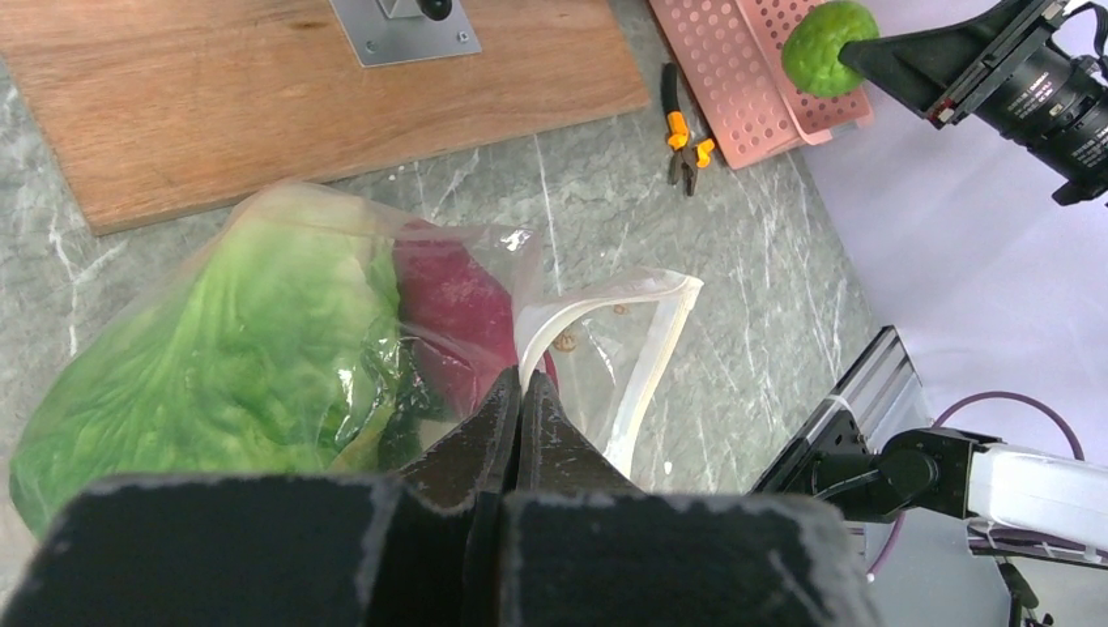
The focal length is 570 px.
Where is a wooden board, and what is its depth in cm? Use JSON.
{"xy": [201, 98], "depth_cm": 30.5}
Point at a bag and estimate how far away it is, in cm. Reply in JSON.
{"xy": [320, 342], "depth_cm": 25.8}
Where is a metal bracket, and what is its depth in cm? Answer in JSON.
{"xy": [393, 35], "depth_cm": 38.0}
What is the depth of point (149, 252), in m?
0.29
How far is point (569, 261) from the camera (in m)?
0.45
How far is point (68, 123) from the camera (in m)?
0.27
